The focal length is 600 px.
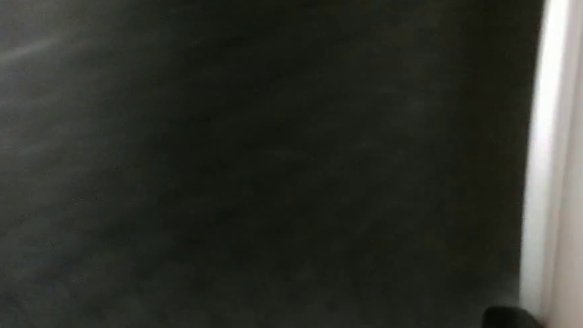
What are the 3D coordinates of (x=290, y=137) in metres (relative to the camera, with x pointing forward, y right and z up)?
(0.141, 0.000, 0.006)

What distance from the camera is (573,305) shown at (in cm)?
10.1

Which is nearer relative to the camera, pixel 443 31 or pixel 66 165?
pixel 66 165

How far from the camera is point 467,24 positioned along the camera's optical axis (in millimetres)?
181

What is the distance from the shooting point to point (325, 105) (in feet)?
0.481

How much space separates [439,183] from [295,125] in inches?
2.57

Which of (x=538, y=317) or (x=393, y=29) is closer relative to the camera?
(x=538, y=317)

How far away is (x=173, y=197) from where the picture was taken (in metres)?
0.121

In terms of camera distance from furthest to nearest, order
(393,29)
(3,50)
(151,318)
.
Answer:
(393,29) → (151,318) → (3,50)

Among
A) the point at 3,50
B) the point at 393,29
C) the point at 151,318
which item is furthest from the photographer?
the point at 393,29

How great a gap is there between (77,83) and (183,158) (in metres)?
0.026

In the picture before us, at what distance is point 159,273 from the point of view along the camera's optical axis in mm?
123

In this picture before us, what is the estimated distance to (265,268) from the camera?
0.143 meters

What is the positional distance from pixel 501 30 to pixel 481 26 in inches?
0.47

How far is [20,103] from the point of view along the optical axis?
0.318ft

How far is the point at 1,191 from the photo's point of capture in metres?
0.098

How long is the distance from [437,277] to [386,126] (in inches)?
2.34

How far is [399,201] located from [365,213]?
1.5 centimetres

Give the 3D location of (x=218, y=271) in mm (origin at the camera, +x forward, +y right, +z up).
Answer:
(133, -16, -24)

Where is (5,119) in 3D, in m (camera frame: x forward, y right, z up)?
(0.096, -0.044, 0.007)

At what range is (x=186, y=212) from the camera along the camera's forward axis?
0.124 meters

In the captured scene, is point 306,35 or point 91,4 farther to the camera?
point 306,35
